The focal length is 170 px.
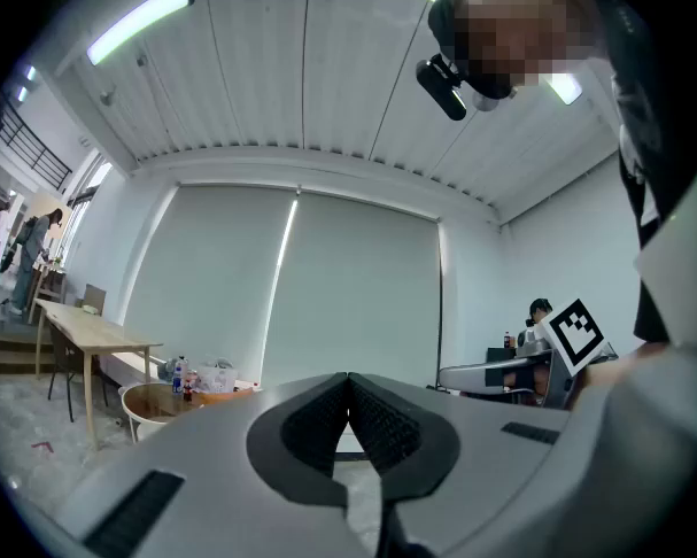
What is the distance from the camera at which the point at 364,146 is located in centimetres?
157.2

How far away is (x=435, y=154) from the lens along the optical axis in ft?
4.925

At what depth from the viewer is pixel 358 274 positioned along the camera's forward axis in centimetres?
167.3

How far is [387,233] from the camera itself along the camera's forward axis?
73.27 inches

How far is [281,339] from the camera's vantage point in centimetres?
139.1

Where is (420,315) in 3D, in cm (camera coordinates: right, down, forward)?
(73.8, 36.5, 167.8)

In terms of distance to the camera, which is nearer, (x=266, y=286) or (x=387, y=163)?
(x=266, y=286)

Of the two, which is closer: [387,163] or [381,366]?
[381,366]

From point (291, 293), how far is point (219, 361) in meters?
0.944

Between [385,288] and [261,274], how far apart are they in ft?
3.969

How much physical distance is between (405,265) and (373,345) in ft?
2.888

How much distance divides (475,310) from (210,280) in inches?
106.01

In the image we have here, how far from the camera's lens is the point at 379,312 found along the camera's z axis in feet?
5.279

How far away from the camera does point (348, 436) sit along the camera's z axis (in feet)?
3.535

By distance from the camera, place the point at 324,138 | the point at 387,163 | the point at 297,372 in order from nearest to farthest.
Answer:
the point at 297,372 → the point at 324,138 → the point at 387,163

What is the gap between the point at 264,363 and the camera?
1.309 meters

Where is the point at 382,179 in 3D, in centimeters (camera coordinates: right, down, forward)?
(37.7, -109.1, 175.5)

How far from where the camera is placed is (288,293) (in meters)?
1.508

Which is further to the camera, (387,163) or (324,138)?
(387,163)

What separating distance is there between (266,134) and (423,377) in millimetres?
2996

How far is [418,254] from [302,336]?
4.861 ft

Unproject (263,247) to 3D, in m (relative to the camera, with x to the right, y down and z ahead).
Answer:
(-0.846, -0.321, 1.623)

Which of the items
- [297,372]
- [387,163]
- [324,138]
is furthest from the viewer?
[387,163]
